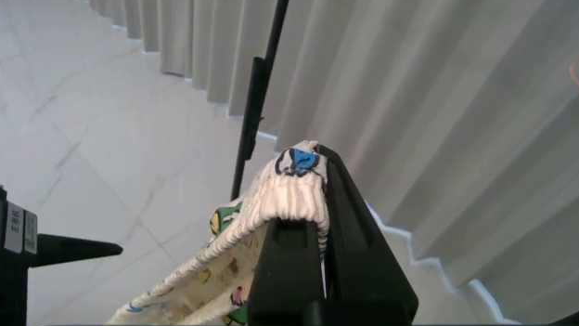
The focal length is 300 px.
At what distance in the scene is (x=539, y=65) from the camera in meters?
0.830

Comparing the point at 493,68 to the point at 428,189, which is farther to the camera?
the point at 428,189

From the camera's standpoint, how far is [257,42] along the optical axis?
1.448 meters

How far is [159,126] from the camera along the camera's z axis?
1500 mm

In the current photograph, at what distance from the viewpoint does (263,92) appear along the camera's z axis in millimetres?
697

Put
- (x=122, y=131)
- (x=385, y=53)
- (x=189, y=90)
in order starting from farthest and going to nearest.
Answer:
1. (x=189, y=90)
2. (x=122, y=131)
3. (x=385, y=53)

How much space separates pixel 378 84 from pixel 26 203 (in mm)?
1357

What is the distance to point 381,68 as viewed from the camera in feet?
3.684

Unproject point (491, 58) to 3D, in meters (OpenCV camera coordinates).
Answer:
(0.609, -0.314, 0.897)

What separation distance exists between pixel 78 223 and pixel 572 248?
164.6cm

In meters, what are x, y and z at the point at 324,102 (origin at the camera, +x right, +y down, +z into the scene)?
(0.158, -0.277, 1.373)

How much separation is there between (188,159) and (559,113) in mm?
1355

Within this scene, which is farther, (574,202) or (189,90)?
(189,90)

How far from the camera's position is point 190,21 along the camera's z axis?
163.6cm

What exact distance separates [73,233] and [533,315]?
1.696 m

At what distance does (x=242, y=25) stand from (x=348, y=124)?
0.687m

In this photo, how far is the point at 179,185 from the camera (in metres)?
1.269

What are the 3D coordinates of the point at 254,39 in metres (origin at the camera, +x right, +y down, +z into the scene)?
(-0.171, -0.600, 1.445)

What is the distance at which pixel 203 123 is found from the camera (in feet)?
5.252

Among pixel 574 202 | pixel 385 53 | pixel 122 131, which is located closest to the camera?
pixel 574 202

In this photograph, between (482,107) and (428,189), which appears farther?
(428,189)

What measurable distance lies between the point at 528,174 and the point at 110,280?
1359mm

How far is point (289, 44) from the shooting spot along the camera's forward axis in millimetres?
1342
